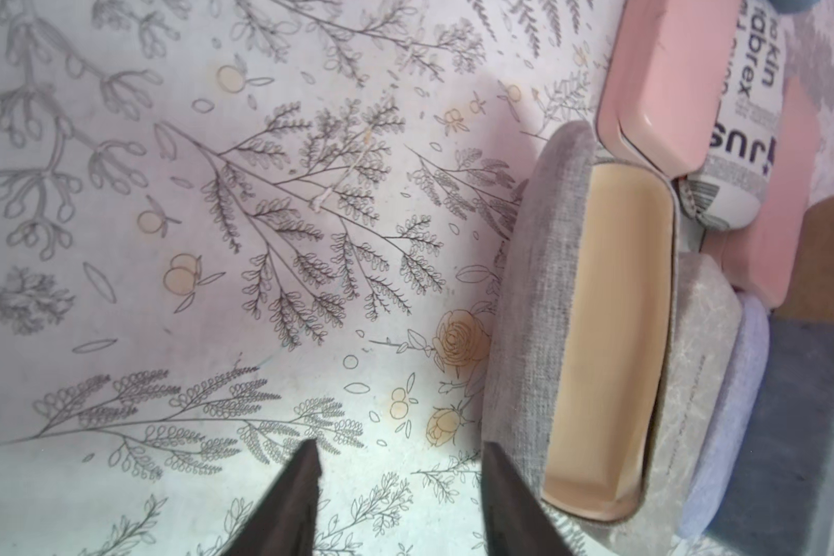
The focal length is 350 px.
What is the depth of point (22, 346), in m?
0.103
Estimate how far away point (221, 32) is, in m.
0.125
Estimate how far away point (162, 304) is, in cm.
11.8
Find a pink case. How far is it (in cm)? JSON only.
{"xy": [658, 107], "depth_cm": 18.8}
